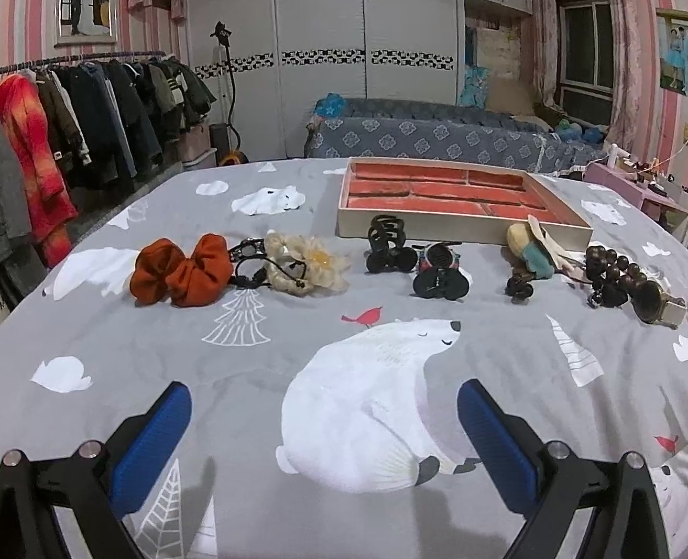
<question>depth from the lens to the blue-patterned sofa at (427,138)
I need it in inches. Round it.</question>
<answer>58 in</answer>
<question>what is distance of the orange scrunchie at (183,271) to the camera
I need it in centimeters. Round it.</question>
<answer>25 cm</answer>
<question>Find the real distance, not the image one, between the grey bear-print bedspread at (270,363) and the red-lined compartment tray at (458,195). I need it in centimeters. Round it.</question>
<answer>39 cm</answer>
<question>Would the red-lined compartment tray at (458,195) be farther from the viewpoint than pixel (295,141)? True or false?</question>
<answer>false</answer>
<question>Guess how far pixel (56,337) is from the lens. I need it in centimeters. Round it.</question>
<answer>21 cm</answer>
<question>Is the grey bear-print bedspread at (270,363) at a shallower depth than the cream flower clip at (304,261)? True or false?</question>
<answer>true</answer>
